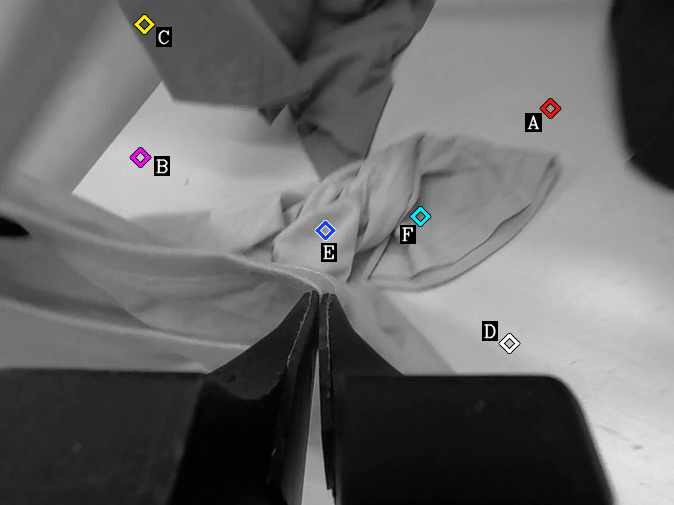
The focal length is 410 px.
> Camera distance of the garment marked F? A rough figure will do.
From the look of it, the garment marked F is 34 centimeters from the camera.
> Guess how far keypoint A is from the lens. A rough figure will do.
Keypoint A has a depth from the camera of 35 centimeters.
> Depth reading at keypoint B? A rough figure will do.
The estimated depth of keypoint B from the camera is 62 centimeters.
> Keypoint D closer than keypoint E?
yep
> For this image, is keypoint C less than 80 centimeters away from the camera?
yep
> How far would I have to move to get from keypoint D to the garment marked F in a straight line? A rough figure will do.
The segment joining keypoint D and the garment marked F has a length of 12 centimeters.
